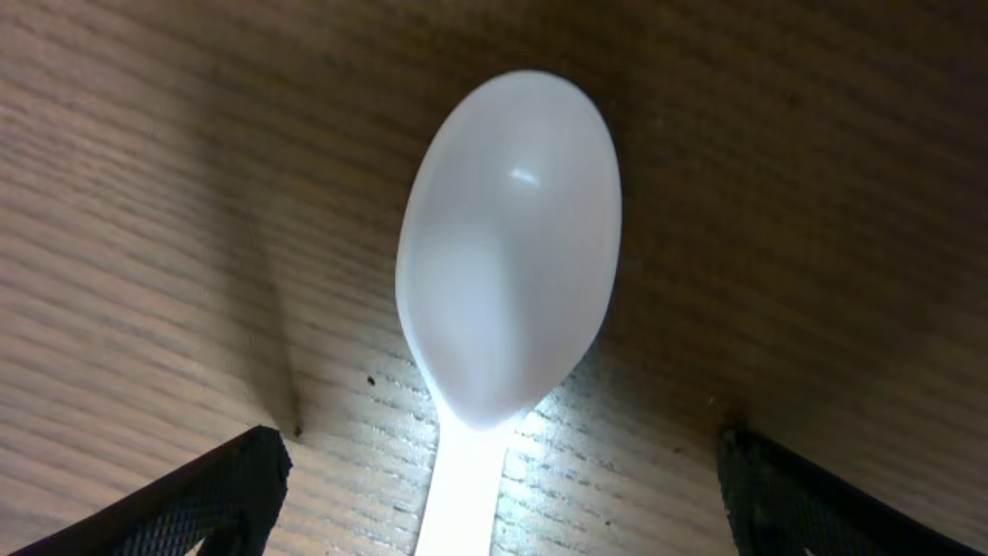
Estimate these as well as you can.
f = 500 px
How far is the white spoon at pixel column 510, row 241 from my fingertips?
It measures 4.5 cm.
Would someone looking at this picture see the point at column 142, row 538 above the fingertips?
No.
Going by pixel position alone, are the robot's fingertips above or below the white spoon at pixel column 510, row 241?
In the photo, the robot's fingertips are below the white spoon at pixel column 510, row 241.
